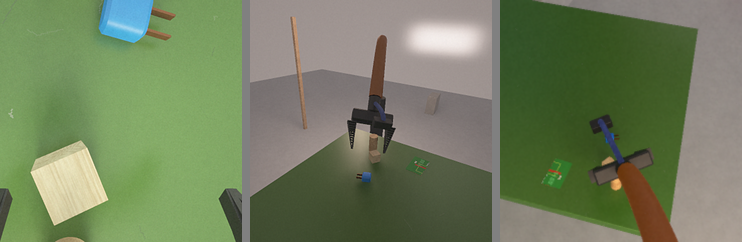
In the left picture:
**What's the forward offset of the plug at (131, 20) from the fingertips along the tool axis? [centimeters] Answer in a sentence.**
In the gripper's forward direction, the gap from the tips to the plug at (131, 20) measures 6.9 cm.

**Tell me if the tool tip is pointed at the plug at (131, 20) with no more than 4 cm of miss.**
no

